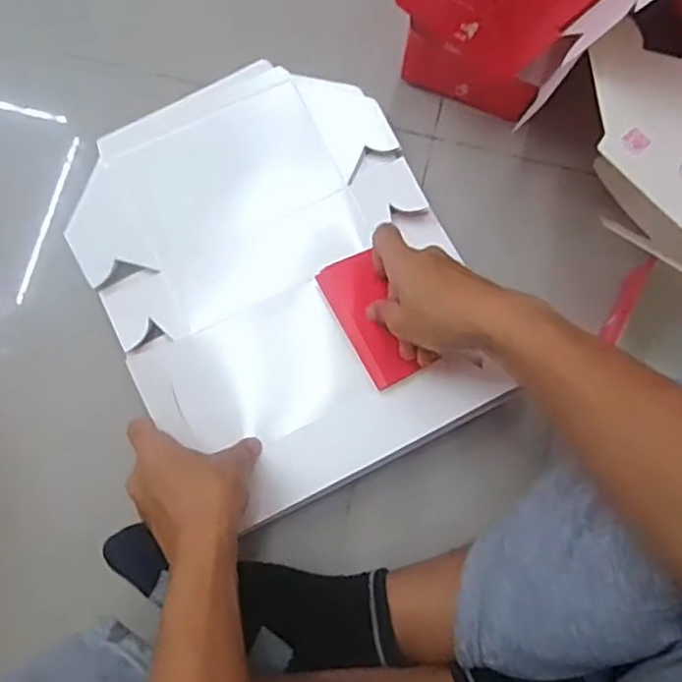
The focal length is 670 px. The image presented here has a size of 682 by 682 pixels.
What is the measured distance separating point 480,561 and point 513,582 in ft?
0.078

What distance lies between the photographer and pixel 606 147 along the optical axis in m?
0.433

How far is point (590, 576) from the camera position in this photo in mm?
399

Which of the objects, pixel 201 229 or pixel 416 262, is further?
pixel 201 229

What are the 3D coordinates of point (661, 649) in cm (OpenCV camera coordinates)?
(18.6, 17.8, 38.8)

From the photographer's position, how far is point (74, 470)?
705 mm

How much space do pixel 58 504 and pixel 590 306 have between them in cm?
55.1

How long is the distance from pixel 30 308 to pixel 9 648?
332 millimetres

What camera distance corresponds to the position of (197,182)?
59.1cm

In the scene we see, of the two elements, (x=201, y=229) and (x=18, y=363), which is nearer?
(x=201, y=229)

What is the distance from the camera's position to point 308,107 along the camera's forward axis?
58.8cm

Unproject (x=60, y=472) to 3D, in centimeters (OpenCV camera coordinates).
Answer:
(-29.2, 13.6, 69.5)

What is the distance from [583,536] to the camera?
1.322 ft

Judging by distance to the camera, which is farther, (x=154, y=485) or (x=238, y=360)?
(x=238, y=360)

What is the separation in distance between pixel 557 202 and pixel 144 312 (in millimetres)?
364

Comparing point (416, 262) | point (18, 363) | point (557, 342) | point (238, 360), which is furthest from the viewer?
point (18, 363)

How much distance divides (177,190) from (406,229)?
20.5 cm

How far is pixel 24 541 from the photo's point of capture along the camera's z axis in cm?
63.8

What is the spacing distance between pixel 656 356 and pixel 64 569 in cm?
58.7

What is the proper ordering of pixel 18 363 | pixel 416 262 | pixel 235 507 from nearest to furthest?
pixel 235 507 < pixel 416 262 < pixel 18 363

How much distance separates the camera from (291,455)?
523 millimetres

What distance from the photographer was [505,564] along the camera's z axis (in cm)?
42.1

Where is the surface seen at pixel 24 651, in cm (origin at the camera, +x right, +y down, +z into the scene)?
(-28.9, 28.3, 61.0)
